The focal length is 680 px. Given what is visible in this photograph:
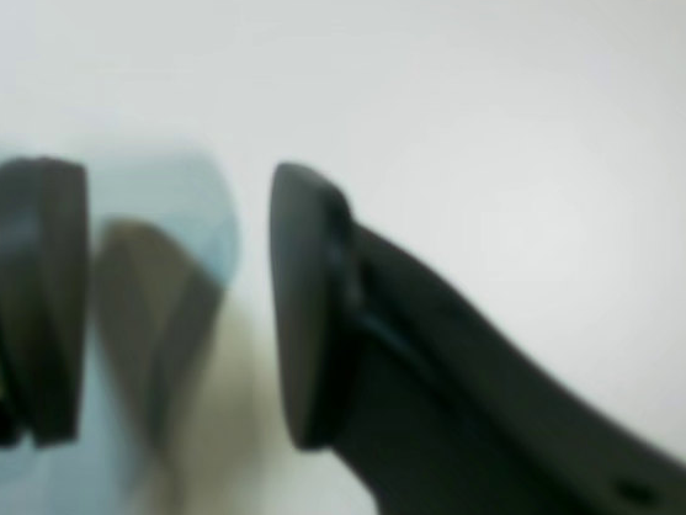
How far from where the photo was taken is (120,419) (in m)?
0.13

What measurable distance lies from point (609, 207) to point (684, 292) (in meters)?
0.02

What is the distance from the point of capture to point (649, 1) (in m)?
0.15

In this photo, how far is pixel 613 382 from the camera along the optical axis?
152 millimetres

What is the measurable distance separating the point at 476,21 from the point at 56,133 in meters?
0.08

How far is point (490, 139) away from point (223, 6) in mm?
57

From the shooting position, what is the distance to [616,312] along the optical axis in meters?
0.15

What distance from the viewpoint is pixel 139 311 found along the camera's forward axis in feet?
0.42

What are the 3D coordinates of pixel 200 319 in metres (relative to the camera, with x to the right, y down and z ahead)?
(-0.028, 0.012, 0.131)

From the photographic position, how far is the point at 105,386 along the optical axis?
0.13 meters

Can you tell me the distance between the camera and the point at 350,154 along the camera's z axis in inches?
5.25

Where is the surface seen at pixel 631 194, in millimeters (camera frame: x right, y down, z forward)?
(54, -12, 149)

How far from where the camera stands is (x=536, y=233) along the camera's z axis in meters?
0.14

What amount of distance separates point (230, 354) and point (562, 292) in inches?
2.60

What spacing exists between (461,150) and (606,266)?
0.04 meters

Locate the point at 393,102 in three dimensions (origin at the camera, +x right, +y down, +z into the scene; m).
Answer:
(0.009, -0.029, 0.135)

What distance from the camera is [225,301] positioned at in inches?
5.18

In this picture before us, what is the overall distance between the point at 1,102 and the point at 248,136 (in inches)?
1.85
